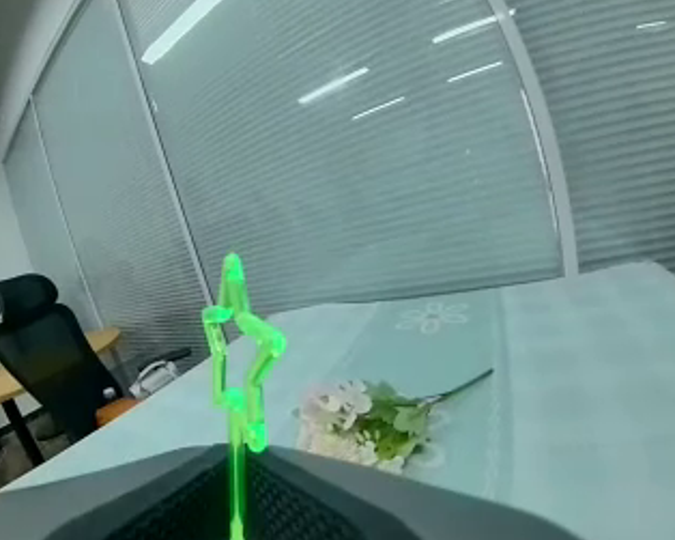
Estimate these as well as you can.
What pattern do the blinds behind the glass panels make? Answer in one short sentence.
They make a pattern of thin, closely spaced horizontal lines.

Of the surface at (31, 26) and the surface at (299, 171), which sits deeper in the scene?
the surface at (31, 26)

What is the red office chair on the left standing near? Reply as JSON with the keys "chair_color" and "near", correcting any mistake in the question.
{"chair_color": "black", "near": "a wooden-topped table"}

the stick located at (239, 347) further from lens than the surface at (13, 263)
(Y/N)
N

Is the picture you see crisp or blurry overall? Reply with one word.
Blurry

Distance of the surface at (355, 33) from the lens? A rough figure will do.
29 inches

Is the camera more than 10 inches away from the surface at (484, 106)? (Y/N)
Y

